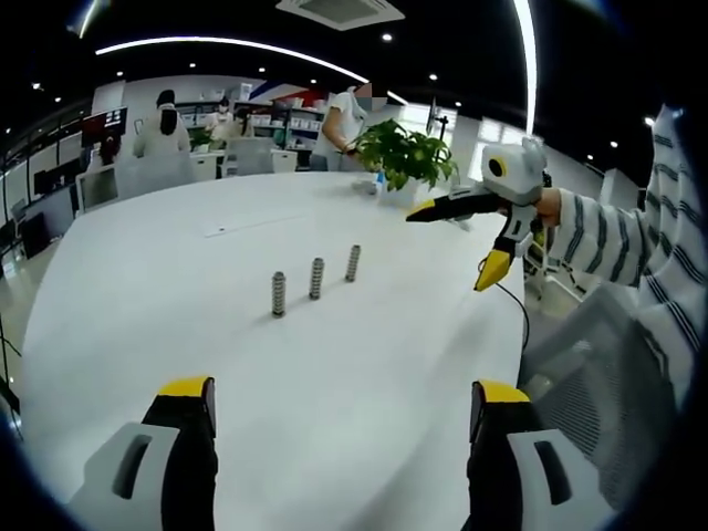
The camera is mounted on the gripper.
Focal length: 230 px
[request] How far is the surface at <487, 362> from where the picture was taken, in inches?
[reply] Looking through the camera, the surface at <487, 362> is about 10.0 inches away.
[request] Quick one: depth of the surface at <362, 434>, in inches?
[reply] Measured from the camera, the surface at <362, 434> is 6.5 inches away.
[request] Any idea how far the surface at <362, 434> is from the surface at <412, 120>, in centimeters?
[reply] The real-world distance between the surface at <362, 434> and the surface at <412, 120> is approximately 636.1 centimeters.
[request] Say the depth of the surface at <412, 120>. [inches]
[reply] Relative to the camera, the surface at <412, 120> sits at a depth of 189.0 inches.
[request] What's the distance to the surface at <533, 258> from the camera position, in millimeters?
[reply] Measured from the camera, the surface at <533, 258> is 1973 millimeters away.
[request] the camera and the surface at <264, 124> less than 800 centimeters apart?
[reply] Yes.
